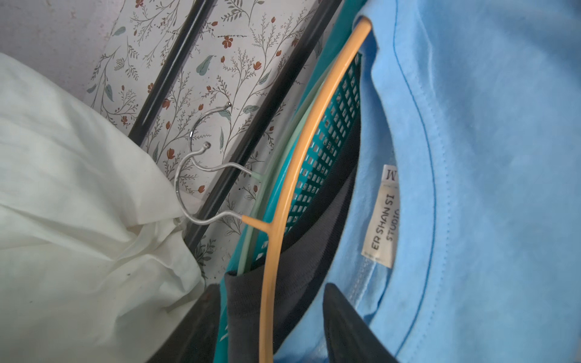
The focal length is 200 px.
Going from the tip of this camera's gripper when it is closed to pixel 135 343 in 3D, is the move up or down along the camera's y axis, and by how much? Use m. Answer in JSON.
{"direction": "down", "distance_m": 0.098}

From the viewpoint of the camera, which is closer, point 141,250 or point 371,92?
point 371,92

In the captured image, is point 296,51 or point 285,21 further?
point 285,21

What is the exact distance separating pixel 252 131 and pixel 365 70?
150 mm

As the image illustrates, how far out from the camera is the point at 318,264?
125mm

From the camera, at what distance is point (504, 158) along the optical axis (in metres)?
0.092

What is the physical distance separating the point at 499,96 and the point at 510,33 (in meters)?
0.027

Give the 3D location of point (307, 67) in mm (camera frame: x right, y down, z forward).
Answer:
(38, -128, 248)

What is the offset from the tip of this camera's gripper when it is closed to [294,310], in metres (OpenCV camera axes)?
(0.011, 0.025, 0.030)

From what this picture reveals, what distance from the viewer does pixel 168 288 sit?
0.230 metres

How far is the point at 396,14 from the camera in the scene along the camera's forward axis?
108mm

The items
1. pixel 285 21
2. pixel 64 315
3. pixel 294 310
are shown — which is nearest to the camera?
pixel 294 310

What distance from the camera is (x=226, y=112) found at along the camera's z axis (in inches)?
10.95

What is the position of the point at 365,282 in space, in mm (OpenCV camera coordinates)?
(48, 52, 109)

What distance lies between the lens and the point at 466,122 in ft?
0.328

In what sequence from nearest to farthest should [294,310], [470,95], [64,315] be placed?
[470,95] < [294,310] < [64,315]

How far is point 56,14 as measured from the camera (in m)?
0.308

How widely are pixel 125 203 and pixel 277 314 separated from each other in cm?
19.7

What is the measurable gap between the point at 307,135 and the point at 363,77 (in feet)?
0.162

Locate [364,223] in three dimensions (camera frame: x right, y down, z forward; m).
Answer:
(0.049, 0.023, 0.114)

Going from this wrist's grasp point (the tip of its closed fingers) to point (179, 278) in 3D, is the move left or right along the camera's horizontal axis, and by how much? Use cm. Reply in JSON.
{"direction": "left", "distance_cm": 11.3}

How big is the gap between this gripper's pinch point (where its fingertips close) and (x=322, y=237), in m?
0.045

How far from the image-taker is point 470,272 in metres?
0.093

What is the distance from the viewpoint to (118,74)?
1.126ft

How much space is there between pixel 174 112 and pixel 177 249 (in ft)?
0.609

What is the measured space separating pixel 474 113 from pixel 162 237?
0.293 m

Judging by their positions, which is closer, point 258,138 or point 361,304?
point 361,304
